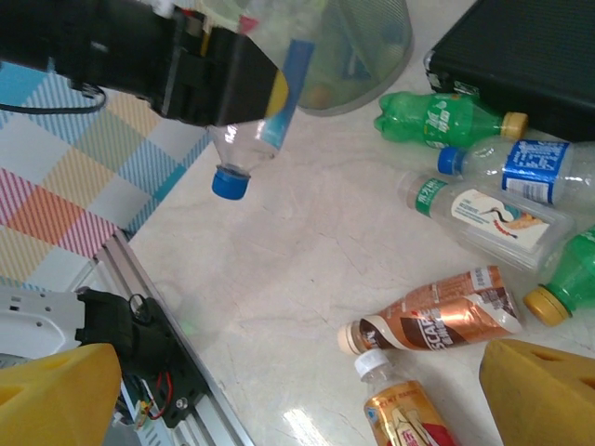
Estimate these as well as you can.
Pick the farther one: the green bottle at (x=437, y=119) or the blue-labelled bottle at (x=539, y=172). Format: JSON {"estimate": "green bottle"}
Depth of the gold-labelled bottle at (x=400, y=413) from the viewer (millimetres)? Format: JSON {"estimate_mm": 286}
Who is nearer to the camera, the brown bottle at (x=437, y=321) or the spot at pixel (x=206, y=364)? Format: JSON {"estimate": "brown bottle at (x=437, y=321)"}
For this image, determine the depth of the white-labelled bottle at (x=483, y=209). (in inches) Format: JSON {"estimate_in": 12.6}
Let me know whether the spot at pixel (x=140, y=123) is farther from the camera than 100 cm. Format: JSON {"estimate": false}
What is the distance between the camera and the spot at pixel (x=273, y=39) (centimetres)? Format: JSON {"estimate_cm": 42.0}
